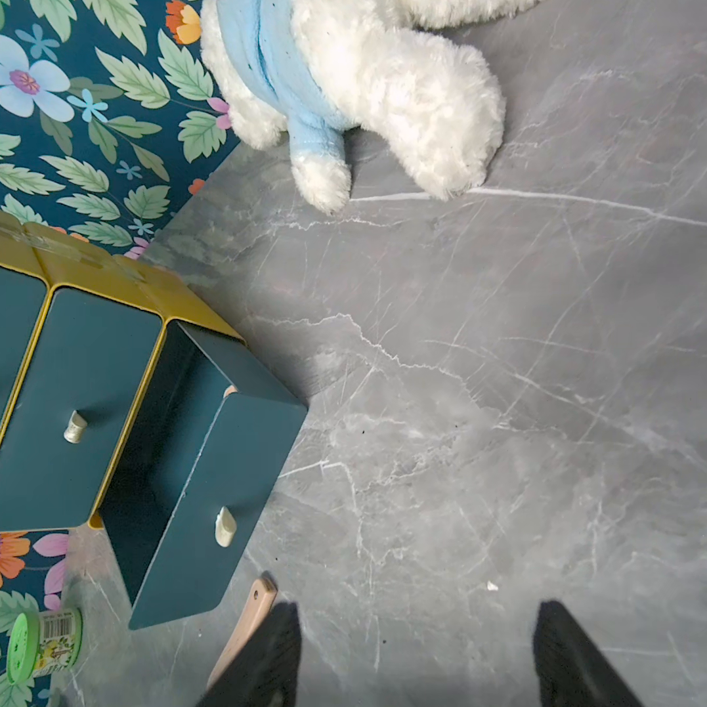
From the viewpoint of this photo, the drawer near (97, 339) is 33 centimeters away.
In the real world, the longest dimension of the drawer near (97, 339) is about 18 centimeters.
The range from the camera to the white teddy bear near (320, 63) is 28 centimeters.
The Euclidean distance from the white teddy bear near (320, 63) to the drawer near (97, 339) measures 24 centimeters.
